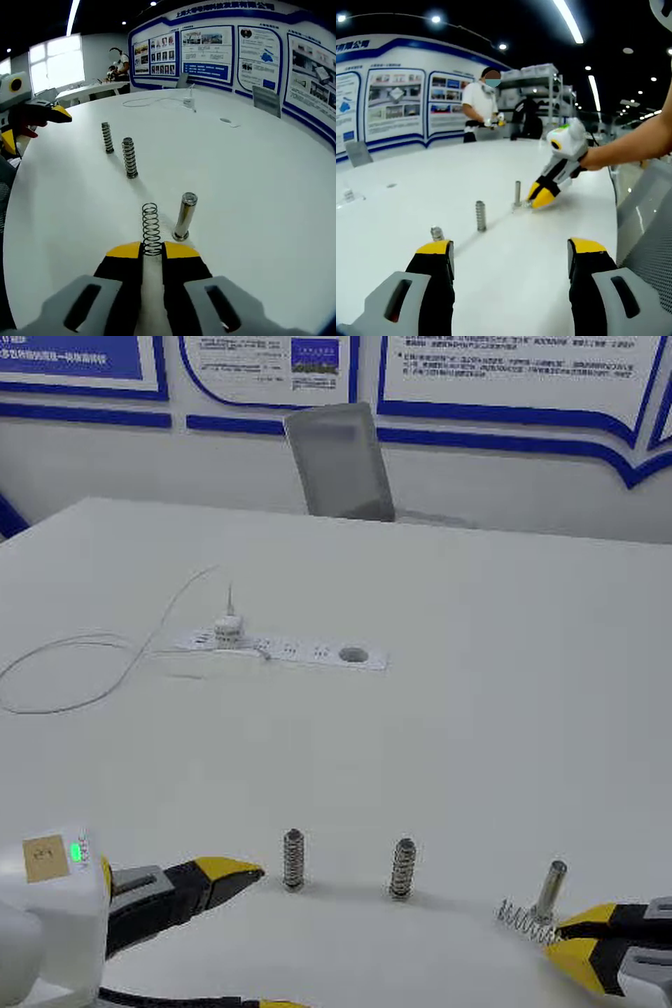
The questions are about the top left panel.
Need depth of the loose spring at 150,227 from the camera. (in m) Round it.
0.14 m from the camera.
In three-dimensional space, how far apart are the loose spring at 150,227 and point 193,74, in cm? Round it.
~292 cm
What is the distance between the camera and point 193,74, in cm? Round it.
Looks like 235 cm.
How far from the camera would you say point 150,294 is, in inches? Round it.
3 in from the camera.
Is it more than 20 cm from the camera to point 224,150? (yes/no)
Yes
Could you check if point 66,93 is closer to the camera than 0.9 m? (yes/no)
No
